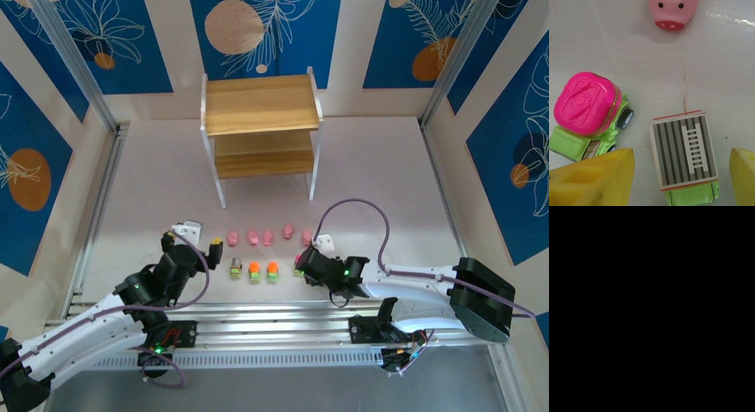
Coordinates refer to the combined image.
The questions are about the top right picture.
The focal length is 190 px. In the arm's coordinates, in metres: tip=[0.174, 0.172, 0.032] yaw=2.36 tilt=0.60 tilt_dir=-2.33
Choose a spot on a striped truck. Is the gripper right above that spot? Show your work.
Striped truck: at (683, 155)
Going straight down, the gripper lands at: (682, 158)
Offset right in the picture ≈ 0.001 m
Offset up in the picture ≈ 0.004 m
Picture right, in the arm's axes = (cos(yaw), sin(yaw)) = (cos(2.36), sin(2.36)) = (-0.710, 0.704)
Picture up, in the arm's axes = (-sin(yaw), cos(yaw)) = (-0.704, -0.710)
Move = offset right × picture right + offset up × picture up = 0.001 × (-0.710, 0.704) + 0.004 × (-0.704, -0.710) = (-0.004, -0.002) m
Goal = tip + move = (0.174, 0.172) + (-0.004, -0.002) = (0.170, 0.170) m
Distance to move = √((-0.004)² + (-0.002)²) = 0.004 m
Lined up (within 0.02 m)? 0.004 < 0.02, so yes
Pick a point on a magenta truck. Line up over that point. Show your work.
Magenta truck: at (587, 112)
Going straight down, the gripper lands at: (682, 158)
Offset right in the picture ≈ -0.044 m
Offset up in the picture ≈ 0.021 m
Picture right, in the arm's axes = (cos(yaw), sin(yaw)) = (cos(2.36), sin(2.36)) = (-0.710, 0.704)
Picture up, in the arm's axes = (-sin(yaw), cos(yaw)) = (-0.704, -0.710)
Move = offset right × picture right + offset up × picture up = -0.044 × (-0.710, 0.704) + 0.021 × (-0.704, -0.710) = (0.016, -0.046) m
Goal = tip + move = (0.174, 0.172) + (0.016, -0.046) = (0.190, 0.126) m
Distance to move = √(0.016² + (-0.046)²) = 0.049 m
Lined up to begin with (within 0.02 m)? 0.049 ≥ 0.02, so no
